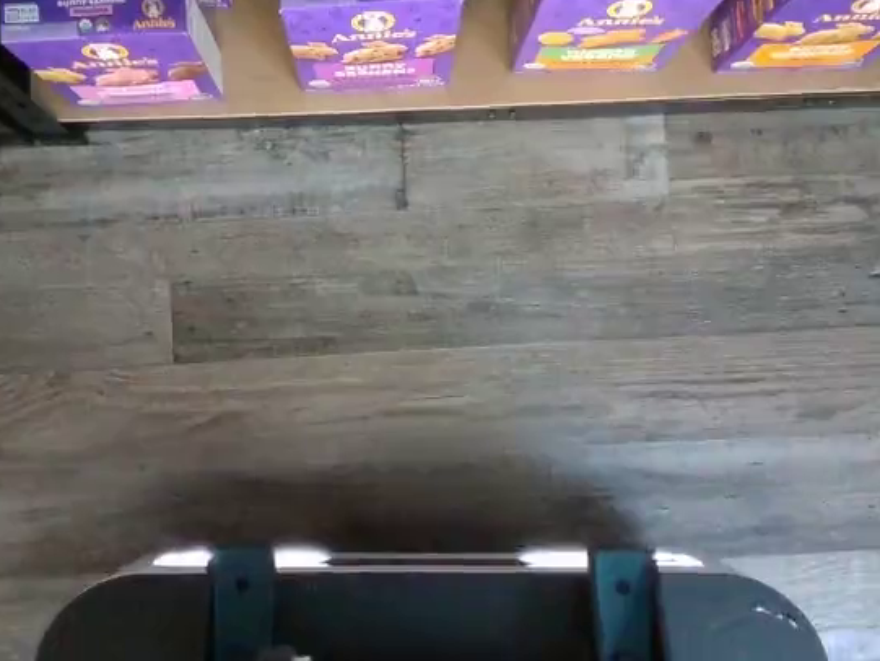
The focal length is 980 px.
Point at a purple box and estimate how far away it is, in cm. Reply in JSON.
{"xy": [116, 41], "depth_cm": 73.9}
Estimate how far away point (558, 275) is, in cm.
97.5
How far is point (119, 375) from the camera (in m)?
0.971
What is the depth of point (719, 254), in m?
0.977
